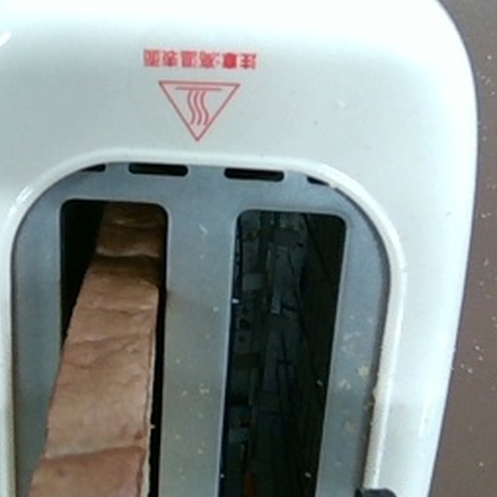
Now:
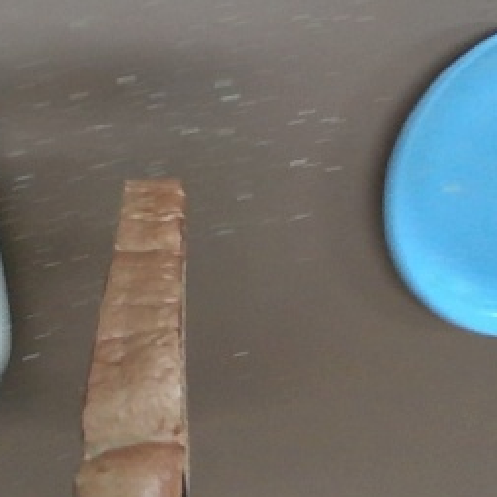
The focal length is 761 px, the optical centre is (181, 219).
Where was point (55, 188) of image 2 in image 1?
hidden
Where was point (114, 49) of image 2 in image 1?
out of view
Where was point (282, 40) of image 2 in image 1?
out of view
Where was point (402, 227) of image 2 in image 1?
out of view
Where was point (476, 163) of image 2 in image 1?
out of view
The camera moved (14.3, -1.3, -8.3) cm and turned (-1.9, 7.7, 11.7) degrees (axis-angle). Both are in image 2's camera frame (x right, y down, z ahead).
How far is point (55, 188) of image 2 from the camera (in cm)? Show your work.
Same point in image 1: hidden, so can't triangulate
Depth by eye ~ 43.1 cm
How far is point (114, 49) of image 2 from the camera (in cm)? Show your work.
Same point in image 1: out of view, so can't triangulate
Depth by eye ~ 41.0 cm
